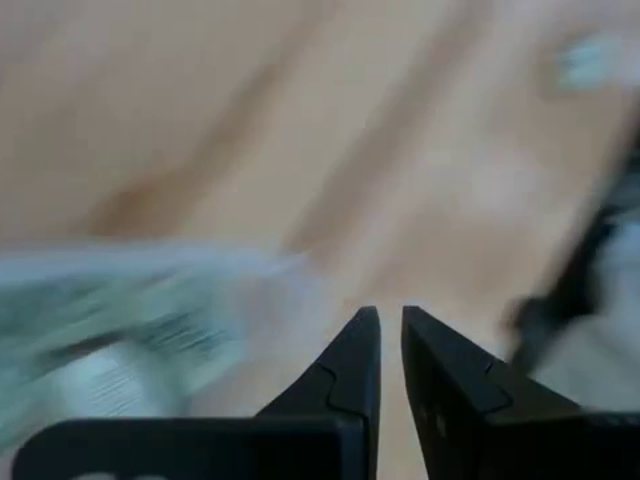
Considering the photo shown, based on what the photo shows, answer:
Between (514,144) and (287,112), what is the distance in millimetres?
140

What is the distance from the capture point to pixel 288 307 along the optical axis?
0.569 feet

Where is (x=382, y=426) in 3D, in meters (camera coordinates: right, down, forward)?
(0.033, 0.098, 0.223)

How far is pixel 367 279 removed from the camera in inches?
7.59

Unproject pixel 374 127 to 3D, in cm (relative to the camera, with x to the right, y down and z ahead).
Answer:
(2.2, -4.6, 17.5)

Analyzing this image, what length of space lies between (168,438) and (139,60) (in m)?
0.12

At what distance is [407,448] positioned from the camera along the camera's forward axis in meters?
0.24

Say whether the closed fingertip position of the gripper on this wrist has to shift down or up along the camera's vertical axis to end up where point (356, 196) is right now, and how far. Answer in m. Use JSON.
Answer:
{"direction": "up", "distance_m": 0.038}

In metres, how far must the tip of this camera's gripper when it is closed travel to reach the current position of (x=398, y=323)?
0.11

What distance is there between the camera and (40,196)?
4.75 inches

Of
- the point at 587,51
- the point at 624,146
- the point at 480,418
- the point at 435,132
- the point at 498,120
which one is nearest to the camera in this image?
the point at 480,418

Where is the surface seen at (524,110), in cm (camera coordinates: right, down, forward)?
(11.1, -7.0, 22.7)

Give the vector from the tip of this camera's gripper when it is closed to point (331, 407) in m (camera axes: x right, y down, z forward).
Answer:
(-0.016, 0.003, -0.049)

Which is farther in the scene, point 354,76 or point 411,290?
point 411,290

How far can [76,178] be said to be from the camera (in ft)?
0.41

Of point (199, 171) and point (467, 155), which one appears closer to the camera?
point (199, 171)

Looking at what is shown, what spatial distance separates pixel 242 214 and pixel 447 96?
0.11m

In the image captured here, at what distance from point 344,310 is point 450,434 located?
120 mm

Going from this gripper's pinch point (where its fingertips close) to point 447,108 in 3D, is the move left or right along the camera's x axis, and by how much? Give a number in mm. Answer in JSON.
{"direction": "right", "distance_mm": 41}

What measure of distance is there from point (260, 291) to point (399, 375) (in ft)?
0.33

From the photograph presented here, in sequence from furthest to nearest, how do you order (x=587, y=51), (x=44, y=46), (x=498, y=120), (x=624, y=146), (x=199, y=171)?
(x=624, y=146), (x=587, y=51), (x=498, y=120), (x=199, y=171), (x=44, y=46)

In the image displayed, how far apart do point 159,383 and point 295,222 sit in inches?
2.88

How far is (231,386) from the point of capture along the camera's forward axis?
167 millimetres

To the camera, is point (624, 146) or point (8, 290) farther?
point (624, 146)

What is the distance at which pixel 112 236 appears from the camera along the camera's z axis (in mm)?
132

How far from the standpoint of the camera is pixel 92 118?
0.403 feet

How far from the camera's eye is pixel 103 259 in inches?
5.18
